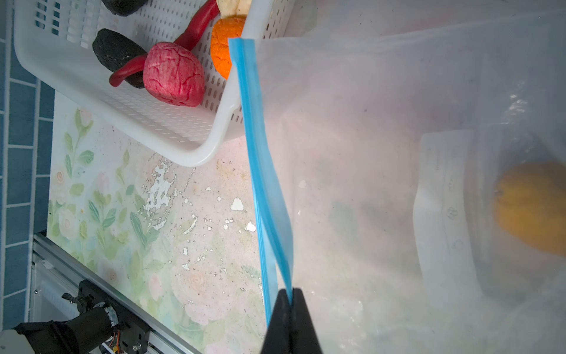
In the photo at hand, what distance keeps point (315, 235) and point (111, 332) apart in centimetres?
43.0

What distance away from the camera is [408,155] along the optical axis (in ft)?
0.69

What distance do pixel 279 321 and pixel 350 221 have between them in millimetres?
178

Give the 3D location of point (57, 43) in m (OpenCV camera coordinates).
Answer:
(-0.321, -0.185, 0.279)

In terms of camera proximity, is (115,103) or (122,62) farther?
(122,62)

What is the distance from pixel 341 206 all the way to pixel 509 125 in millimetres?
167

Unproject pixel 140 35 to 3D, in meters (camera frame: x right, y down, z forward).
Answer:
(-0.236, -0.225, 0.320)

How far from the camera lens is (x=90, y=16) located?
0.29m

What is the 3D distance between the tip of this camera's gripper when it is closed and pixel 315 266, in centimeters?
16.8

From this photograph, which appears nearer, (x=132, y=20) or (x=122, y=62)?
(x=122, y=62)

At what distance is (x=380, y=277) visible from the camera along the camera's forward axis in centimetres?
22.7

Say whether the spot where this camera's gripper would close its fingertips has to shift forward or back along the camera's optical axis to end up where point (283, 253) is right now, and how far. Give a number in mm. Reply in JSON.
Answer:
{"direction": "back", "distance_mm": 17}

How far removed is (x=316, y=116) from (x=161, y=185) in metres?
0.27

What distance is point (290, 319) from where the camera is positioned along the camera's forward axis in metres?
0.07

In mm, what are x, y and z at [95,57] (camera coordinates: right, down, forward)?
(-292, -183, 303)

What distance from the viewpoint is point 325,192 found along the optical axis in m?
0.24

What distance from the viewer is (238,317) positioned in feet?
0.97

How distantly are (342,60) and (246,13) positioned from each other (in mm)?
114

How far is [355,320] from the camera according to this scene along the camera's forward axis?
240mm

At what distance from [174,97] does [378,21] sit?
244 mm

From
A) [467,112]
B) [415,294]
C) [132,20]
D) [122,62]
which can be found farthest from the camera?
[132,20]

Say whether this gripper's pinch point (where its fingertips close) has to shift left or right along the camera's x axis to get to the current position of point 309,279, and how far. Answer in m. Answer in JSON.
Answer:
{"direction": "right", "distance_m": 0.028}

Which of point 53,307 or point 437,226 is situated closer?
point 437,226

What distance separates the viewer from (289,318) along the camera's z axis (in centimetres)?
7.4

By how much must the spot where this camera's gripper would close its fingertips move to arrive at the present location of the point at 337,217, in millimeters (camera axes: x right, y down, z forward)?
(61, -14, 144)

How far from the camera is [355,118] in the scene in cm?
22.4

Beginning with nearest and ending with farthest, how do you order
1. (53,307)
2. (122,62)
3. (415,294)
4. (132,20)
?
(415,294) < (122,62) < (132,20) < (53,307)
